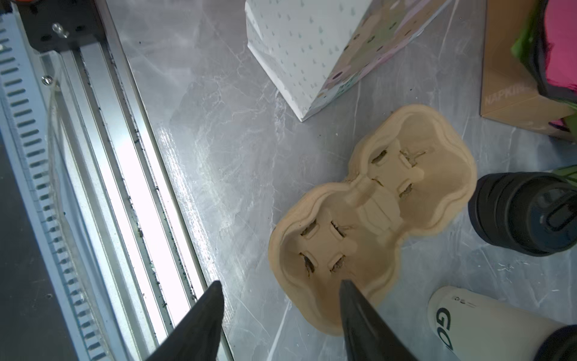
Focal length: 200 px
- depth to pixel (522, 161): 0.281 m
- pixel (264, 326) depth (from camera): 0.224 m
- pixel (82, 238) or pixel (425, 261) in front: pixel (82, 238)
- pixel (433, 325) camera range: 0.237 m
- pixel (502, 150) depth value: 0.279 m
